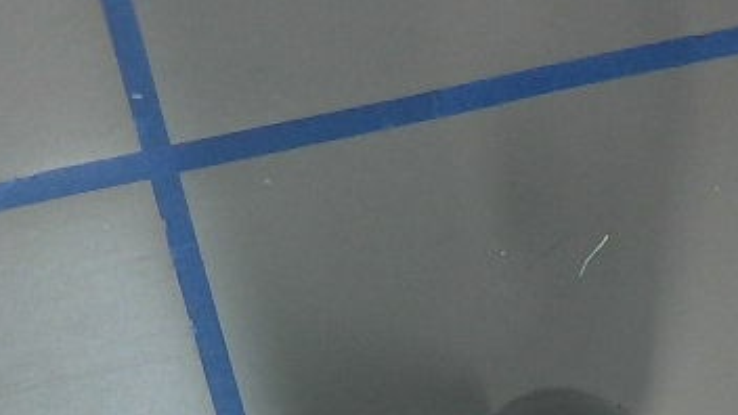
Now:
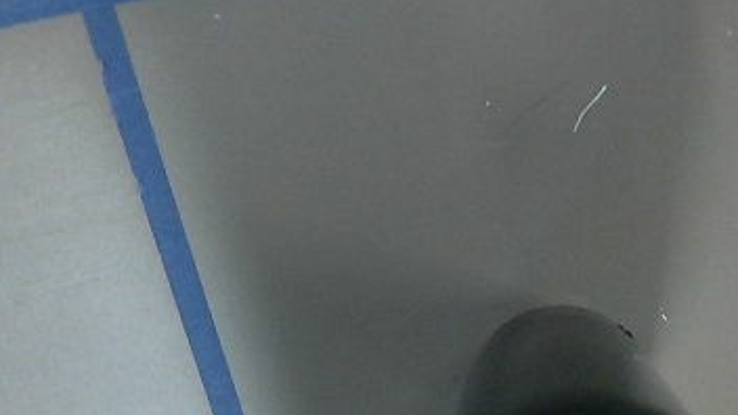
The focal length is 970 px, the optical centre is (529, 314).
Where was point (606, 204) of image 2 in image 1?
[610, 339]
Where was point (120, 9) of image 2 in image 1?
[184, 176]
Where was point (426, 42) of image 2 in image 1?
[449, 201]
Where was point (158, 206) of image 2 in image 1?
[209, 346]
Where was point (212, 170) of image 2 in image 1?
[259, 314]
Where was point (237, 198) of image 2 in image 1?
[280, 338]
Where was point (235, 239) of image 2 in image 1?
[277, 375]
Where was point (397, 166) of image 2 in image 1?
[422, 308]
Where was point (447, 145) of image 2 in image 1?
[467, 289]
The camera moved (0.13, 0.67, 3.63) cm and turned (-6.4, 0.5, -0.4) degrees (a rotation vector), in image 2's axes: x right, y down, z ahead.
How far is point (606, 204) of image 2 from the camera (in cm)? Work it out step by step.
In image 1: (610, 339)
Lens distortion: small
Corrected for the turn = (610, 339) rotated by (6.4, -0.5, 0.4) degrees = (602, 231)
Disparity in y = 231 - 204 = 27 px
Pixels from centre = 231 - 314 = -83 px
Depth = (focal length * move down - pixels from centre * move ahead) / disparity = (970 * 0.67 - (-83) * 3.63) / 27 = (649.9 - (-301.29)) / 27 = 951.19 / 27 = 35.2 cm
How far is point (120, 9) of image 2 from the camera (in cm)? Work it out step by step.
In image 1: (184, 176)
Lens distortion: small
Corrected for the turn = (184, 176) rotated by (6.4, -0.5, 0.4) degrees = (168, 60)
Disparity in y = 60 - 9 = 51 px
Pixels from centre = 60 - 314 = -254 px
Depth = (focal length * move down - pixels from centre * move ahead) / disparity = (970 * 0.67 - (-254) * 3.63) / 51 = (649.9 - (-922.02)) / 51 = 1571.92 / 51 = 30.8 cm
